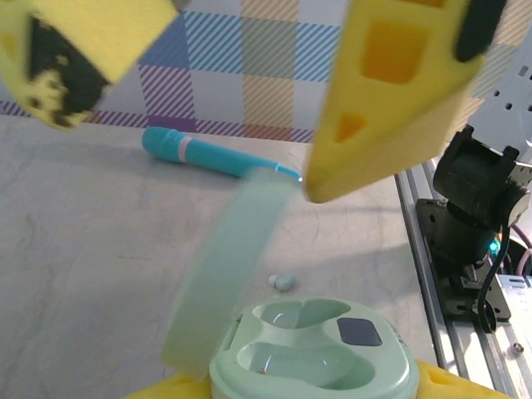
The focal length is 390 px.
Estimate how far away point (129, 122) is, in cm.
71.9
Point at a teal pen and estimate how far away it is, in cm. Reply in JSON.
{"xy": [199, 152], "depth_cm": 54.2}
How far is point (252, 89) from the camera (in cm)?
67.1
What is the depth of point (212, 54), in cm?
63.4
